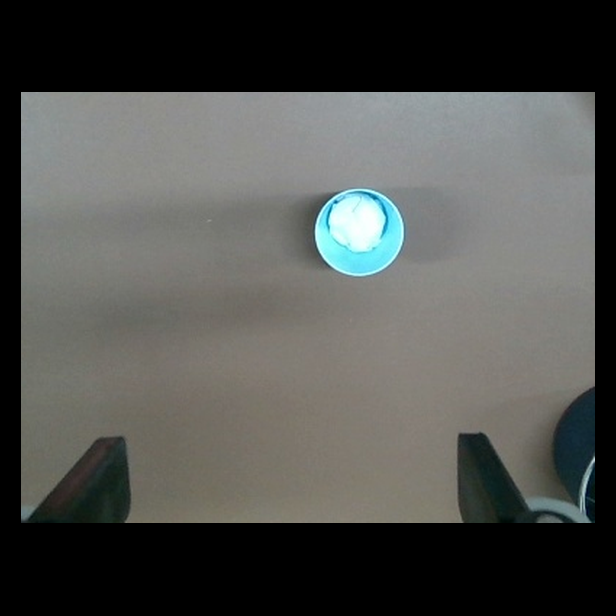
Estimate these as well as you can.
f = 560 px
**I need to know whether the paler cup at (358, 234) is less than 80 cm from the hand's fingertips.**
yes

